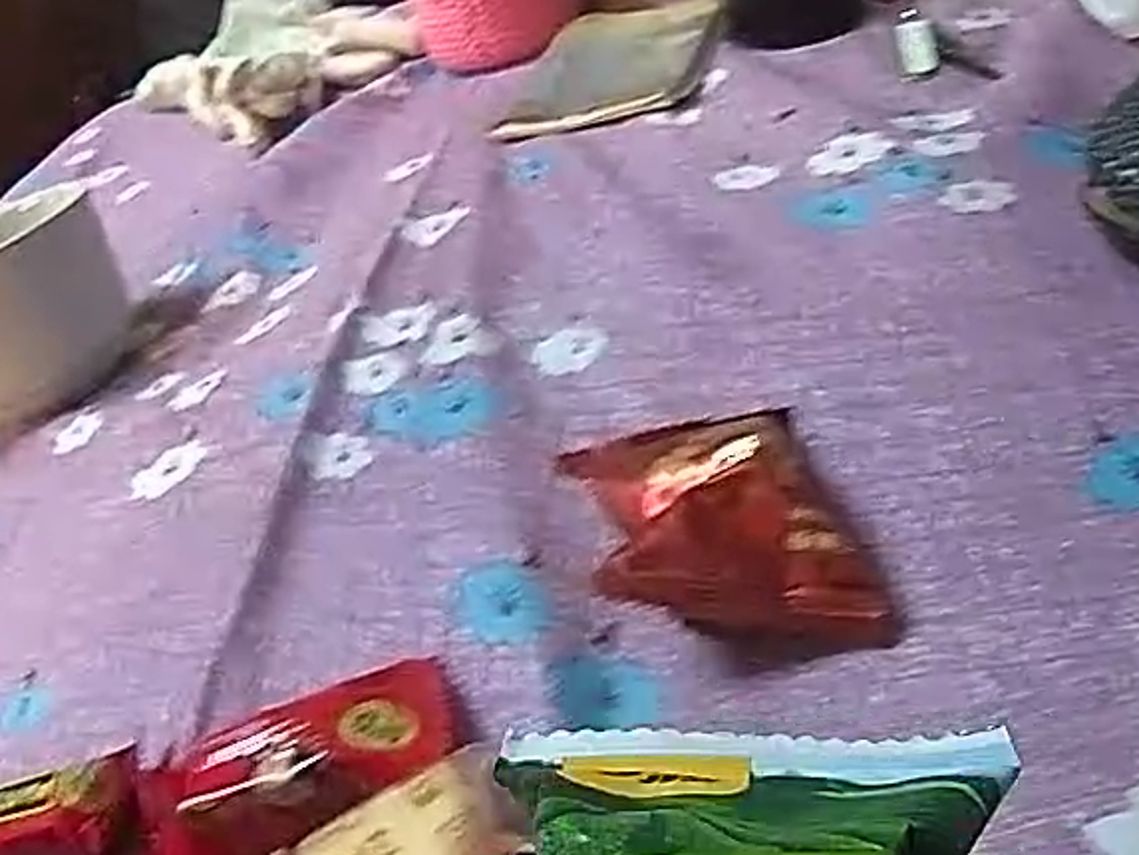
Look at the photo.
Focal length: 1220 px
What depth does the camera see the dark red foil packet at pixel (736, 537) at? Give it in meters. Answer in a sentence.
The z-distance from the camera to the dark red foil packet at pixel (736, 537) is 0.229m.

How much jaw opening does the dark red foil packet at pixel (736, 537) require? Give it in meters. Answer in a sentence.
Width-wise, the dark red foil packet at pixel (736, 537) comes in at 0.049m.

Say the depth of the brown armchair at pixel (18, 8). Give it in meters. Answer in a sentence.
The z-distance from the camera to the brown armchair at pixel (18, 8) is 1.431m.

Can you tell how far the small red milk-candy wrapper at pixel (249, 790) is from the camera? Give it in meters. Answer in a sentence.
The small red milk-candy wrapper at pixel (249, 790) is at a depth of 0.219m.

